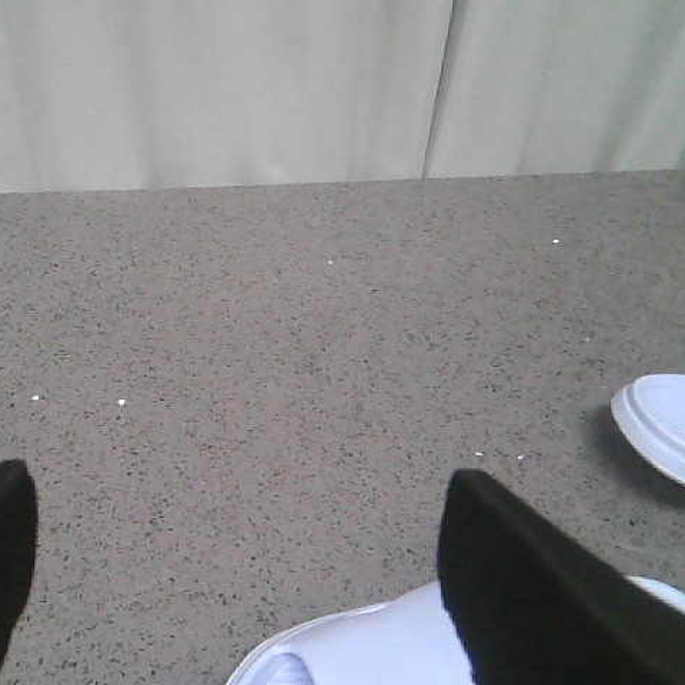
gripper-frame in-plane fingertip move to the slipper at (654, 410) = Right by 0.238 meters, then down by 0.122 meters.
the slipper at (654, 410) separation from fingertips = 0.372 meters.
